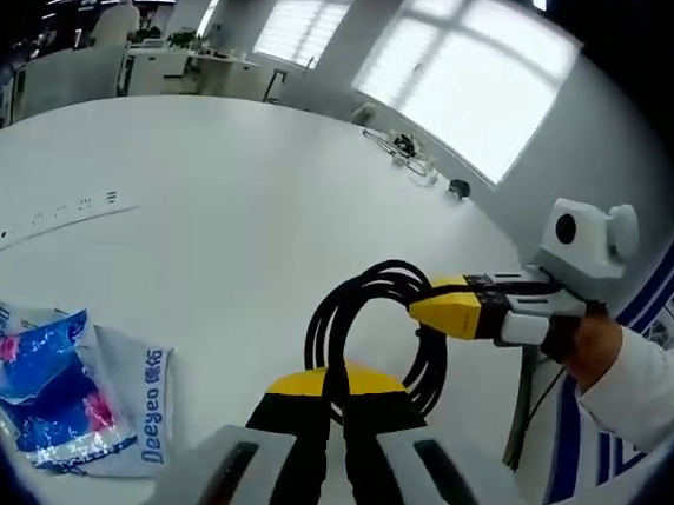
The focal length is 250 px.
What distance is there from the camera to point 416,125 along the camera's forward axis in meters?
1.92

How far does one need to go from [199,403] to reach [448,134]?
226.8 cm

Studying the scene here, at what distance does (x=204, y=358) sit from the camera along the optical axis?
0.562ft

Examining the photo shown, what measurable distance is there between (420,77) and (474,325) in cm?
243.5

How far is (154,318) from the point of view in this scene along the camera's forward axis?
0.17 m

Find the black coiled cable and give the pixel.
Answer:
(375, 332)

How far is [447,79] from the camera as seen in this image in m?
1.63

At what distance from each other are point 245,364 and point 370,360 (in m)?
0.13

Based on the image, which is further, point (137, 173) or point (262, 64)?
point (262, 64)

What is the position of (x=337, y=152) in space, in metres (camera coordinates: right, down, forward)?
(0.002, -0.307, 0.720)

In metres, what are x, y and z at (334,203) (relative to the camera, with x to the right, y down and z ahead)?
(-0.006, -0.093, 0.464)

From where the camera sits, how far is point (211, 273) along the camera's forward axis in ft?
0.77

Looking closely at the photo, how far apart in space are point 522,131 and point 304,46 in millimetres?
2806

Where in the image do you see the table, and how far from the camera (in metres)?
[248, 226], 0.310 metres

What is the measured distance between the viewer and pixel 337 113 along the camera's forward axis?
2.37m

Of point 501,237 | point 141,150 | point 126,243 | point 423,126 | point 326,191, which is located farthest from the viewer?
point 423,126

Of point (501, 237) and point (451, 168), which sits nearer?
point (501, 237)

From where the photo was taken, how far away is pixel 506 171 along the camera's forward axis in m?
1.57

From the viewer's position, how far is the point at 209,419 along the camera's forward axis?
137 millimetres
